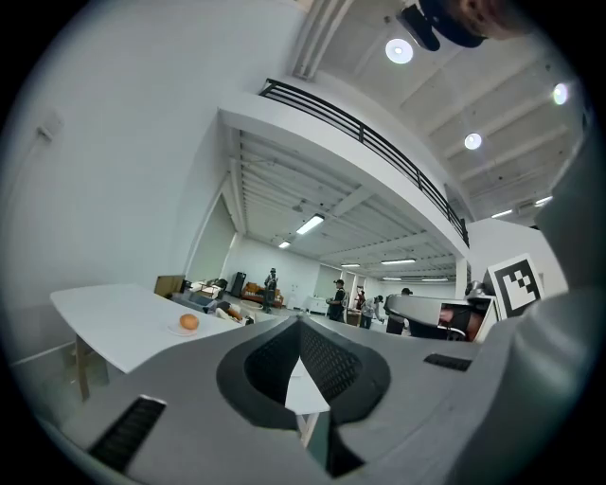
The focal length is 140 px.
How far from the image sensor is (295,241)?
5.505 meters

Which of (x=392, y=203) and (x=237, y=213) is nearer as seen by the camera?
(x=392, y=203)

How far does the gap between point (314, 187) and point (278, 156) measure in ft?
2.537

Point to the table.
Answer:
(103, 322)

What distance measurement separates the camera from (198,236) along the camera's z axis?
173.7 centimetres

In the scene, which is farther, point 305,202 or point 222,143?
point 305,202

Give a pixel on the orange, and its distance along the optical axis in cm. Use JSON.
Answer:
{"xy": [188, 322], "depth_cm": 45.4}

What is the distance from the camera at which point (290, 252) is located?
6.144 meters

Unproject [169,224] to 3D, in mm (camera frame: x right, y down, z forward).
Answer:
(-1257, -154, 1058)

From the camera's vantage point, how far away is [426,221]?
183.6cm

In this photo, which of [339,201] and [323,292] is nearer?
[339,201]

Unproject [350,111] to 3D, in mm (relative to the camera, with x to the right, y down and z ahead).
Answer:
(971, -2645, 2225)

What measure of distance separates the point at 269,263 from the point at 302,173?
4.475 m

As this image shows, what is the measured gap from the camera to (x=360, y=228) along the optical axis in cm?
321.9

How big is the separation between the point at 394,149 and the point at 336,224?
203.2 centimetres

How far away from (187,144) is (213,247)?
2.860m

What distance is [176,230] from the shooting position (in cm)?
120.4

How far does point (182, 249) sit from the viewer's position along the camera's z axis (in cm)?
143.0

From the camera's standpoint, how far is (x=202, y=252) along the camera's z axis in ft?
8.480
